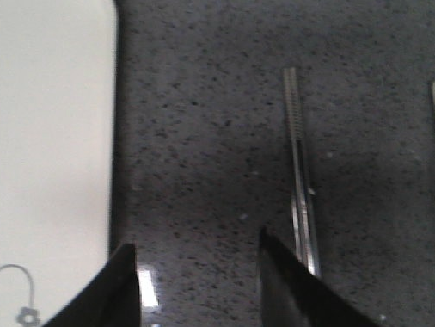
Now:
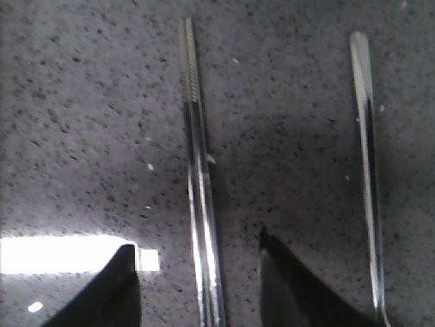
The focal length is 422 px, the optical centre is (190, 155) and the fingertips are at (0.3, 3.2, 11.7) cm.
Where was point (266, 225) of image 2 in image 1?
[361, 252]
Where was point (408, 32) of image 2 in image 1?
out of view
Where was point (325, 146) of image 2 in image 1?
[412, 180]
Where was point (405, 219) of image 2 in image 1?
out of view
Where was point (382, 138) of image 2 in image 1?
out of view
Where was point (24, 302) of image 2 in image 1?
[144, 323]
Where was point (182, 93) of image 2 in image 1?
[286, 132]
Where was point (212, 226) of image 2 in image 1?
[316, 252]
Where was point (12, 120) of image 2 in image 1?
[137, 155]
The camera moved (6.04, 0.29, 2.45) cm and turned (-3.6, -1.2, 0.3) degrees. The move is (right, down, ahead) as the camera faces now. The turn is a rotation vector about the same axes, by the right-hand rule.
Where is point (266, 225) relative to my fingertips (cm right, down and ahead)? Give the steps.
Match in image 1: (361, 252)
Lens distortion: small
With the camera's turn undone = (361, 252) rotated by (3.6, 1.2, -0.3) degrees = (370, 224)
Disparity in x = 370 - 266 = 104 px
Pixels from centre = 370 - 190 = 180 px
Depth = (focal length · move right - pixels from centre · move ahead) / disparity = (422 · 6.04 - 180 · 2.45) / 104 = (2548.88 - 441) / 104 = 2107.88 / 104 = 20.3 cm
Right of the camera = (x - centre x) · depth / focal length = (266 - 190) · 20.3 / 422 = 3.7 cm
Down from the camera = (y - centre y) · depth / focal length = (225 - 155) · 20.3 / 422 = 3.4 cm
Offset = (right, down, depth) - fingertips = (3.7, 3.4, 20.3) - (0.3, 3.2, 11.7) = (3.4, 0.2, 8.6) cm
Between the fingers? no
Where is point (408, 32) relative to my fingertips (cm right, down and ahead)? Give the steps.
Match in image 1: out of view, so can't triangulate
Depth by eye ≈ 20.5 cm
Right of the camera = (x - centre x) · depth / focal length = (408 - 190) · 20.5 / 422 = 10.6 cm
Down from the camera = (y - centre y) · depth / focal length = (32 - 155) · 20.5 / 422 = -6.0 cm
Offset = (right, down, depth) - fingertips = (10.6, -6.0, 20.5) - (0.3, 3.2, 11.7) = (10.3, -9.2, 8.8) cm
Between the fingers? no
